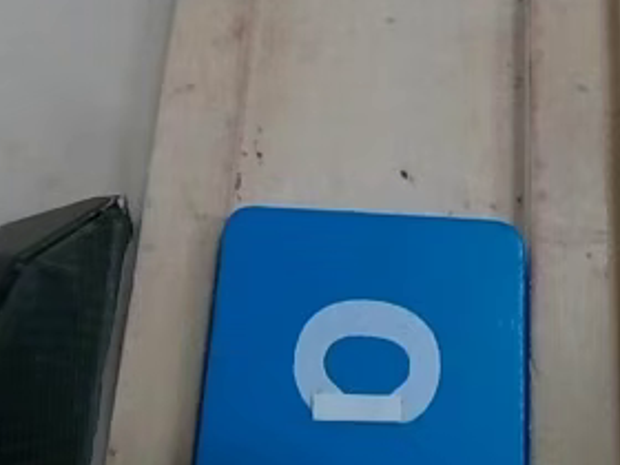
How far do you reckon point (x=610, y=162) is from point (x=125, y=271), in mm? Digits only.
56

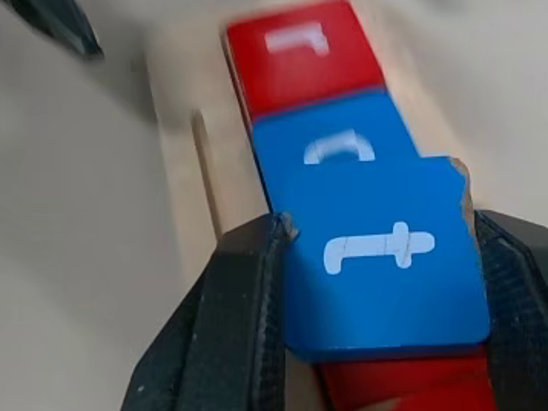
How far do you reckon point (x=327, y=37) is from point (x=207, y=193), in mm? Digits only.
45

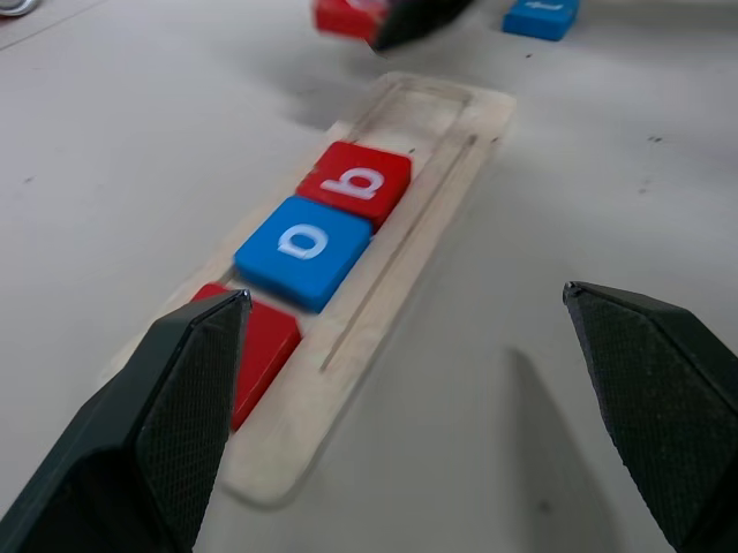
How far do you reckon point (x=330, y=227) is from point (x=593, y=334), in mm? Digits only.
79

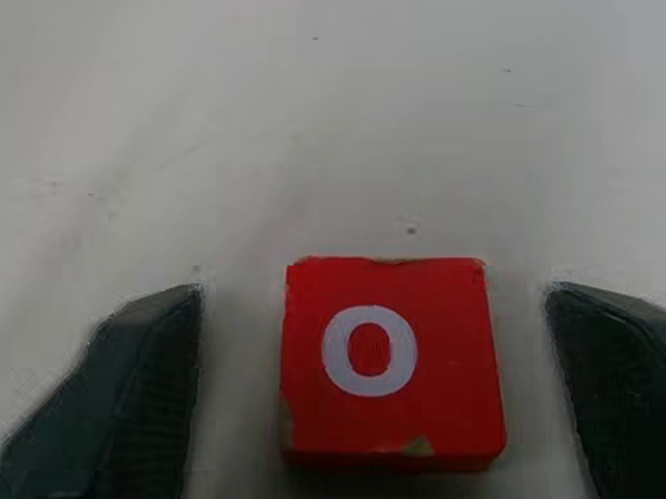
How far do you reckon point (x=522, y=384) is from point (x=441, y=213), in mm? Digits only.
32

